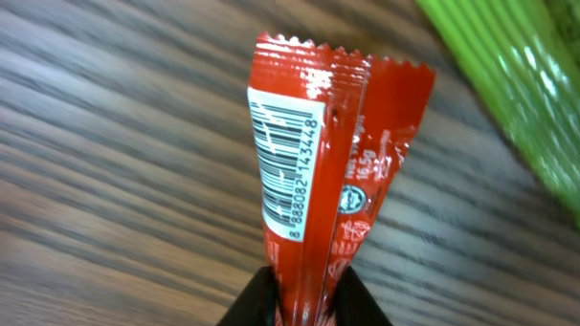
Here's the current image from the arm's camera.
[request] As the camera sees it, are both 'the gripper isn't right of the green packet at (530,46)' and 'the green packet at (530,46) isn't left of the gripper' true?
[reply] Yes
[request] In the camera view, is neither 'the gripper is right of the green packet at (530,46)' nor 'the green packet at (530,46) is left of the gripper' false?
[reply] No
